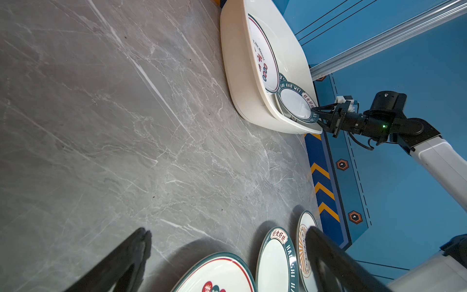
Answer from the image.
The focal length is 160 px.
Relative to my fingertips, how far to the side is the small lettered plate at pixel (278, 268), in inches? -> Right 5 inches
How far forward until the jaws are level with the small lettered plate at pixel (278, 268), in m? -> 0.15 meters
